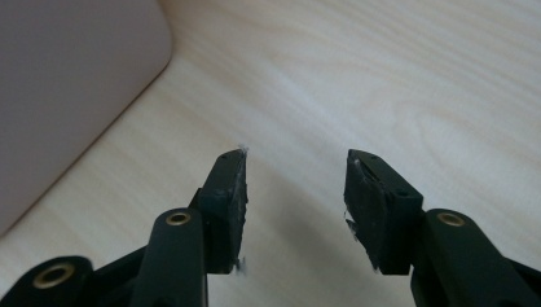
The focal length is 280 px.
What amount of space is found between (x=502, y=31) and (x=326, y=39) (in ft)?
0.338

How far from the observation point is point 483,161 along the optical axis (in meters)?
0.139

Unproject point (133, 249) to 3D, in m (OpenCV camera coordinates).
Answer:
(-0.063, 0.044, 0.129)

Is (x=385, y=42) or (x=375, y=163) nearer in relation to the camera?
(x=375, y=163)

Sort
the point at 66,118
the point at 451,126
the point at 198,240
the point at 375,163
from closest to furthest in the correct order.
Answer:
1. the point at 198,240
2. the point at 375,163
3. the point at 66,118
4. the point at 451,126

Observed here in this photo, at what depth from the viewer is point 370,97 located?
0.494 ft

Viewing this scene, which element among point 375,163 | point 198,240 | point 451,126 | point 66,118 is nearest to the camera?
point 198,240

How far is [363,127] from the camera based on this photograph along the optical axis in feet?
0.477

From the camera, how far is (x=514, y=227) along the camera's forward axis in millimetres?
129

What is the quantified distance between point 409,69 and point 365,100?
0.108 feet

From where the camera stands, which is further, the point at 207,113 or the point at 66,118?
the point at 207,113

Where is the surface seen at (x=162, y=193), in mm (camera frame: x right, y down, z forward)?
(-53, 20, 137)

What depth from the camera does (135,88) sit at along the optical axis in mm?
146

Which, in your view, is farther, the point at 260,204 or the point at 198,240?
the point at 260,204

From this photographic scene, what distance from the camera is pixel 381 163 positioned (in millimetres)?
87

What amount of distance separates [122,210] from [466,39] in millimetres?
209

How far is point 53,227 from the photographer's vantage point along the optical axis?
0.133 metres

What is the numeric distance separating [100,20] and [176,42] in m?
0.056

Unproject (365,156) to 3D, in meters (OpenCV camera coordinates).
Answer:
(0.031, 0.001, 0.092)

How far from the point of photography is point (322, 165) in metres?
0.140

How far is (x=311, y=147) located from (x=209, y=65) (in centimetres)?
7.4

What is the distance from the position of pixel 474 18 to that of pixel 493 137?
0.250 feet

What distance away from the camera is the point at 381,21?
0.545 feet
